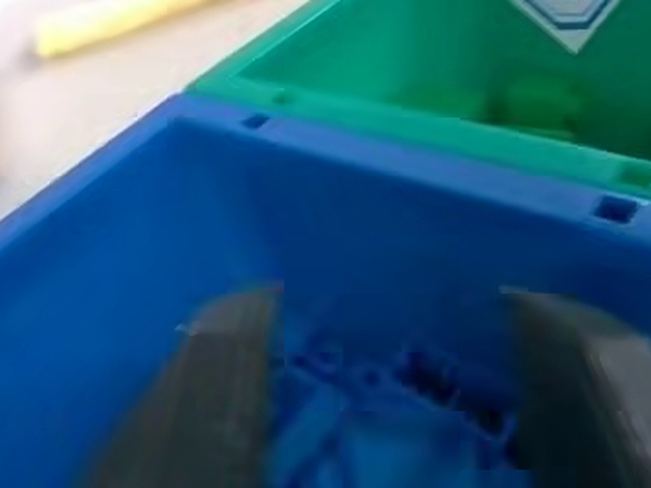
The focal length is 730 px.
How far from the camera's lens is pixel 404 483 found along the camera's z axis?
0.161 meters

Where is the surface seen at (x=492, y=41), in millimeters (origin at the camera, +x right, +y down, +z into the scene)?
(60, -73, 261)

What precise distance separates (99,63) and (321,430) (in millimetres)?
343

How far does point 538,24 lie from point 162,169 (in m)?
0.141

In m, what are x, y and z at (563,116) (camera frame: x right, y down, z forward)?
(0.083, -0.044, 0.249)

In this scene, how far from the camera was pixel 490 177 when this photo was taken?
144 mm

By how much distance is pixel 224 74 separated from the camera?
208 millimetres

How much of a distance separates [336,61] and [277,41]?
2.5 cm

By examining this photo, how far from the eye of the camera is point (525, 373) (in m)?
0.101

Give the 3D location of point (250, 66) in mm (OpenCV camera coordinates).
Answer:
(-21, -51, 209)

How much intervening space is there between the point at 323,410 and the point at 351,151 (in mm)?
67

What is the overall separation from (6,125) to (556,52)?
1.009 feet

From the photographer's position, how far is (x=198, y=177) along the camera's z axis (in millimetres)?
196

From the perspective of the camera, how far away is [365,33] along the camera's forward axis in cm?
24.3

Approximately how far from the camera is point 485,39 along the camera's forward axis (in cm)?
26.2

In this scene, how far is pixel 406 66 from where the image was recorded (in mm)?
257

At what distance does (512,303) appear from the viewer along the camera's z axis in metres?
0.111
